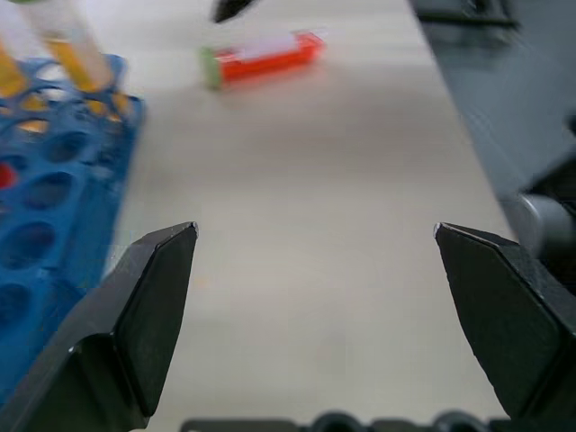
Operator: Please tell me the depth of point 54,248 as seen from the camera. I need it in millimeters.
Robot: Looks like 177 mm.
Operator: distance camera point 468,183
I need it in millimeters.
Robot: The camera is 242 mm from point 468,183.
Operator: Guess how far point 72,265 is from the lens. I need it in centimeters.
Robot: Point 72,265 sits about 18.6 cm away.
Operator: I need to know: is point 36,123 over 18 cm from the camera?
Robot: Yep
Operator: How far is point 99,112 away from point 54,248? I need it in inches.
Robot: Straight line: 4.7 in.
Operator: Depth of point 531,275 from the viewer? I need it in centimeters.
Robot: I'd say 6.7 cm.
